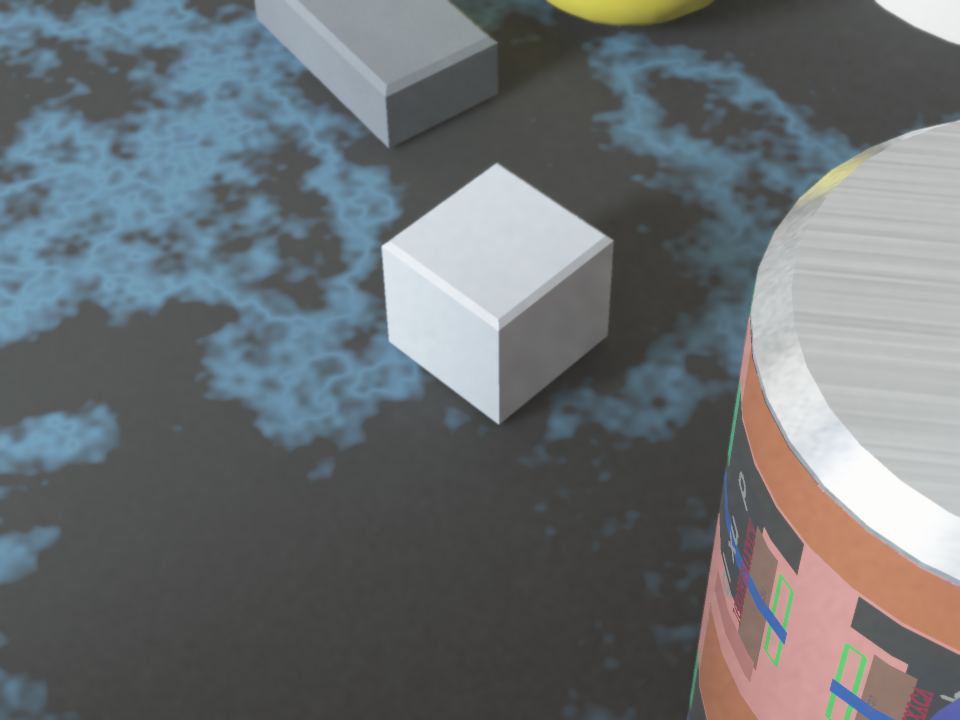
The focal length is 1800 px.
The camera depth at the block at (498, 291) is twelve inches.
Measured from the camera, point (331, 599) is twelve inches away.
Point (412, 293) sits thirteen inches from the camera.
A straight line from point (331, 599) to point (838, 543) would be five inches long.
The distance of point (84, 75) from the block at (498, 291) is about five inches.
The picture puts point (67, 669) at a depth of twelve inches.
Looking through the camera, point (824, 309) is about eight inches away.
